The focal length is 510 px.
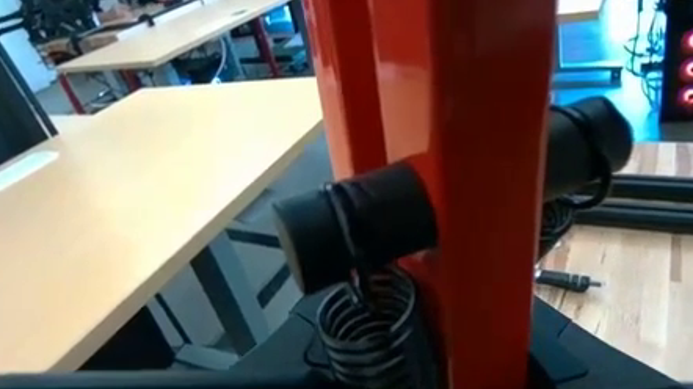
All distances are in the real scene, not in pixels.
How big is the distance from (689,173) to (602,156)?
0.541 meters

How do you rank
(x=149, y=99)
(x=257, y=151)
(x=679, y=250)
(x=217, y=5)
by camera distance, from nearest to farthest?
(x=679, y=250), (x=257, y=151), (x=149, y=99), (x=217, y=5)

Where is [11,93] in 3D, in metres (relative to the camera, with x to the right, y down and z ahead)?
(-0.768, -0.233, 1.194)

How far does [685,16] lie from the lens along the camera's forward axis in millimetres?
1458

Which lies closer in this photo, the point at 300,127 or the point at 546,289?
the point at 546,289

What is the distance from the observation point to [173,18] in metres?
2.726

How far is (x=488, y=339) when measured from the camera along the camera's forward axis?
0.185 feet

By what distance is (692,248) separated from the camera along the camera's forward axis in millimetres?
438

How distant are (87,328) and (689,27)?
1.728 meters

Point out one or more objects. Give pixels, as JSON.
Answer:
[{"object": "black coiled cable", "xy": [375, 353]}]

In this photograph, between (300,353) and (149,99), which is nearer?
(300,353)

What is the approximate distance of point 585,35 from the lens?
2372 millimetres

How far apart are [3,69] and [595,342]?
4.575 feet

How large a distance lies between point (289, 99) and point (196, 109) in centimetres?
26.3

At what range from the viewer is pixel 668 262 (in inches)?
17.00

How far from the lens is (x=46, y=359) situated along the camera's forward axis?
54.4 cm

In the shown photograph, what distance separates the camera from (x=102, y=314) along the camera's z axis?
0.593 meters

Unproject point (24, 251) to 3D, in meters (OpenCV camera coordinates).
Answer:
(-0.483, 0.086, 0.781)
